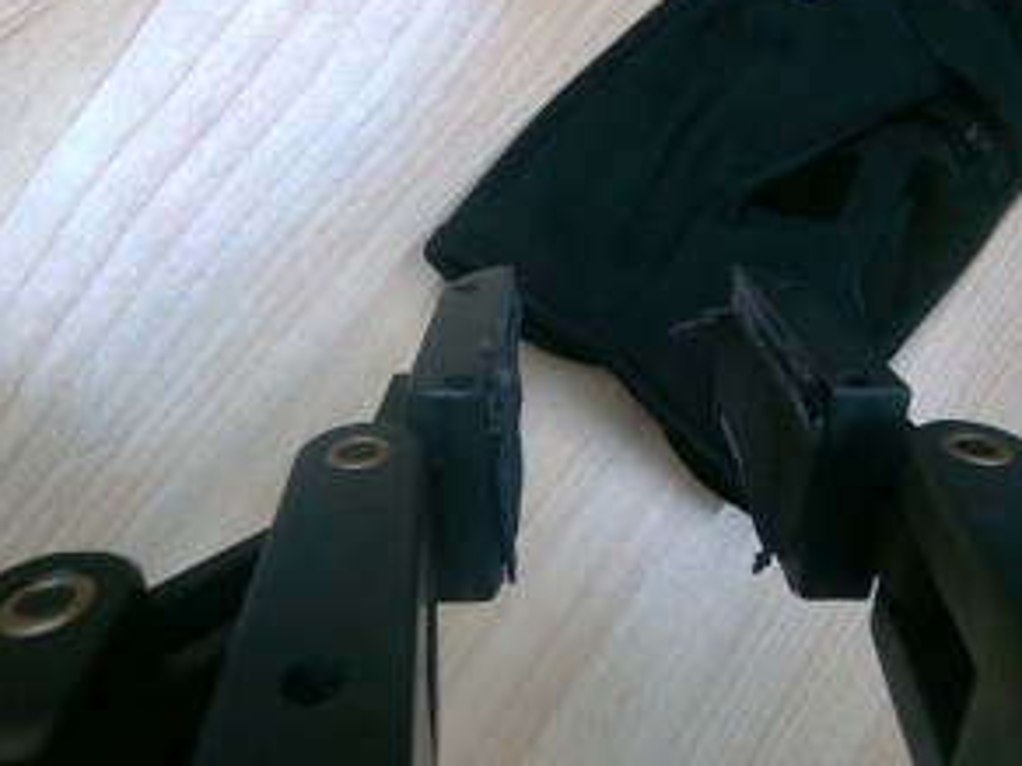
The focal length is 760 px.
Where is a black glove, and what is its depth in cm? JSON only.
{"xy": [803, 131], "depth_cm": 17.7}
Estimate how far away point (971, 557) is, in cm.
6.1
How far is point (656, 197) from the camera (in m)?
0.167
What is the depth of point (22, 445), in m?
0.147
